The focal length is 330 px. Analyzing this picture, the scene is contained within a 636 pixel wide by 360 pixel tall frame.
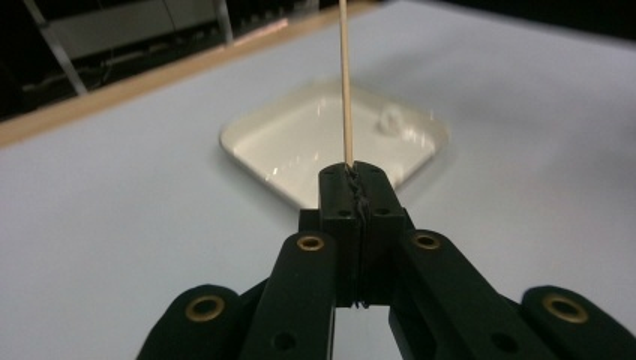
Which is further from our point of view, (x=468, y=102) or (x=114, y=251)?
(x=468, y=102)

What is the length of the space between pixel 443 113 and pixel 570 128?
11.3cm

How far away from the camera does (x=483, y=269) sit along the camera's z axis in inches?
7.61

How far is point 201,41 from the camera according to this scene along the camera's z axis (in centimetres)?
197.2

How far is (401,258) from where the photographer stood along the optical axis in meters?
0.071

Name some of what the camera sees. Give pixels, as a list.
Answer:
- thin pale wooden stick (345,83)

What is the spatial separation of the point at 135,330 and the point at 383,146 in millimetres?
215

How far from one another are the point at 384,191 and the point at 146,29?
1774 millimetres

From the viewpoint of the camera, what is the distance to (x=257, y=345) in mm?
47

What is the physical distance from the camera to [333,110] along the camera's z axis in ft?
1.047

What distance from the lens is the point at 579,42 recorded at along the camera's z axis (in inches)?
17.05

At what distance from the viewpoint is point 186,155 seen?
0.277 metres

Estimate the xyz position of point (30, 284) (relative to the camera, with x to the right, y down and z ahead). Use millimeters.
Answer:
(-170, 62, 191)

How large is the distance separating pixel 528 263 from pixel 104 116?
38.3 cm

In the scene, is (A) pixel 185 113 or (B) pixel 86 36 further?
(B) pixel 86 36

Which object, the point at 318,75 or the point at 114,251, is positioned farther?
the point at 318,75

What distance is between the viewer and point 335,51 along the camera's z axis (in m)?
0.422

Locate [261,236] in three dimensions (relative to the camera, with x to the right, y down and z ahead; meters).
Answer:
(-0.036, 0.037, 0.214)
